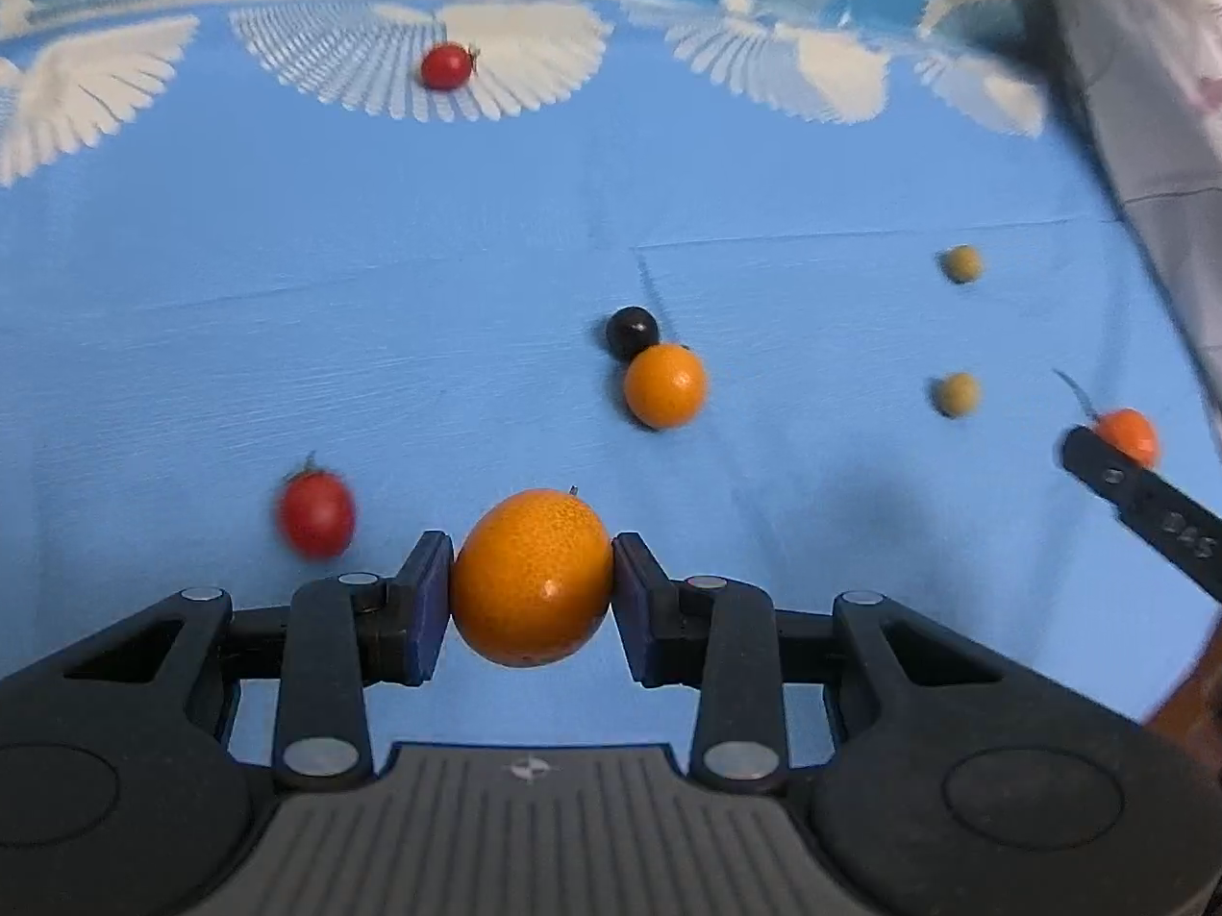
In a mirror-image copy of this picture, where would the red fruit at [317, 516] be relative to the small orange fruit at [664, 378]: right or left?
Right

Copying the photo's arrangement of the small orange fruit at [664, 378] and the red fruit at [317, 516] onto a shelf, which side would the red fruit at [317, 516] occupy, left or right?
Left

